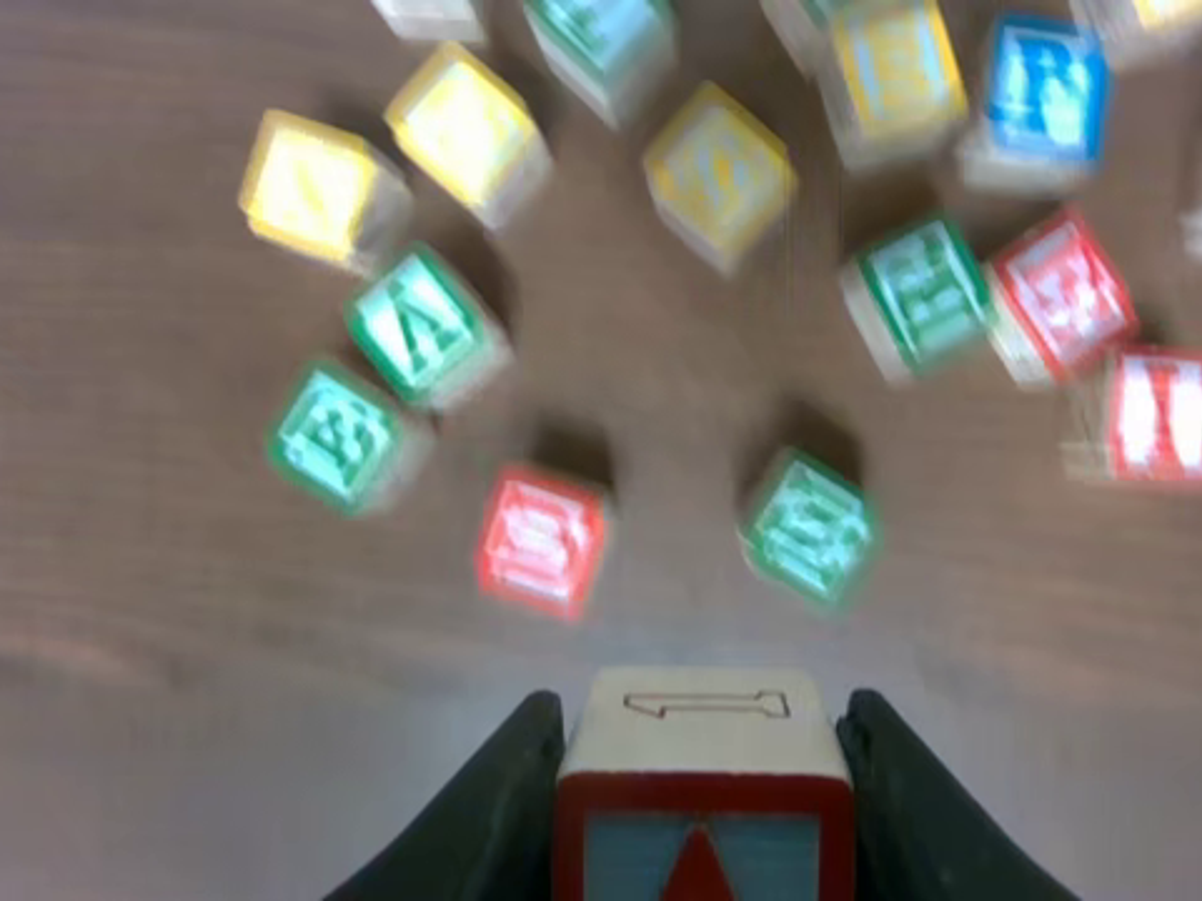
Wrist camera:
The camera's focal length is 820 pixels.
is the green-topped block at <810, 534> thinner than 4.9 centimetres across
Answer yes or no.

Yes

